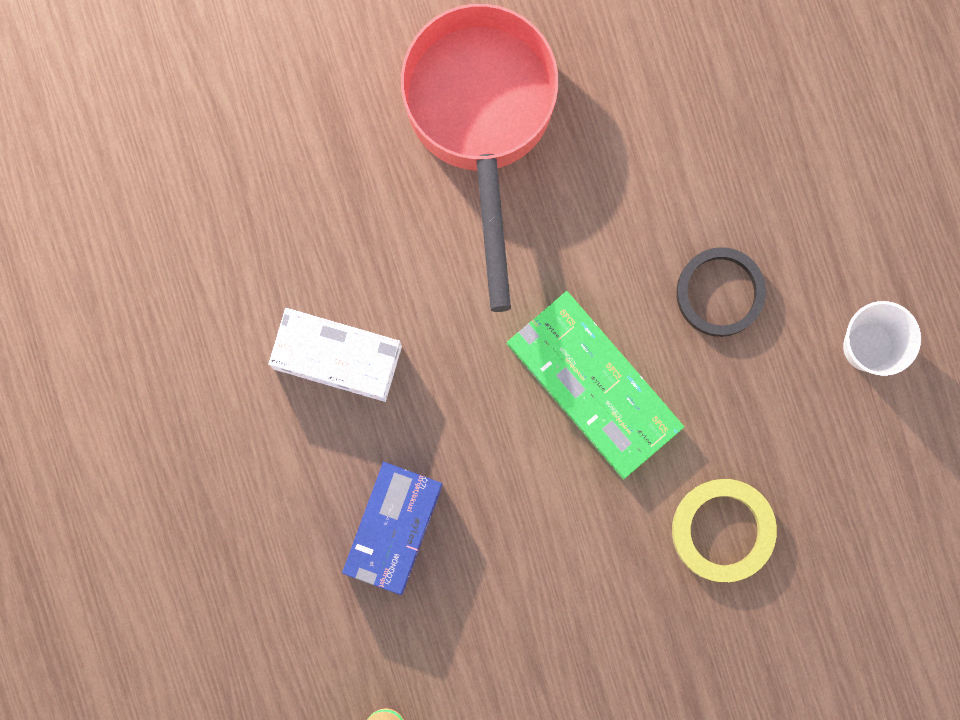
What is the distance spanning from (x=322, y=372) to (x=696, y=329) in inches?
16.50

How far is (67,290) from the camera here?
9.031 feet

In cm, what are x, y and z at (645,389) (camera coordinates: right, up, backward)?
(18.1, -3.2, -271.1)

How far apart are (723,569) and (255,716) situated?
1.759ft

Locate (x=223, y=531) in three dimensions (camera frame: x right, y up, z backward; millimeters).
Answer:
(-282, -189, -2731)

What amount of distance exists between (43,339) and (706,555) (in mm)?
771

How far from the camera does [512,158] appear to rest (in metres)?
2.724

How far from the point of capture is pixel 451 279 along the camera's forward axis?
2.754m

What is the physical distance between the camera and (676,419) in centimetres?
270.9

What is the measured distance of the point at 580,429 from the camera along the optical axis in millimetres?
2732

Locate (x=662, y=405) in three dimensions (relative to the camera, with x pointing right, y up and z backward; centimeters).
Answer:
(19.9, -5.0, -271.0)

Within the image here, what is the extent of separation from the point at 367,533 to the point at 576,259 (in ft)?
1.268

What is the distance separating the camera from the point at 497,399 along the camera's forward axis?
2.743 metres

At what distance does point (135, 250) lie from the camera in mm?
2756

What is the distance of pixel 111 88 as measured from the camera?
277.1cm

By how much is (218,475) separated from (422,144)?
1.416 feet

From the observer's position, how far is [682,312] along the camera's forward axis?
2.738 m

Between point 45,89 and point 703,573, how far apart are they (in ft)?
2.974
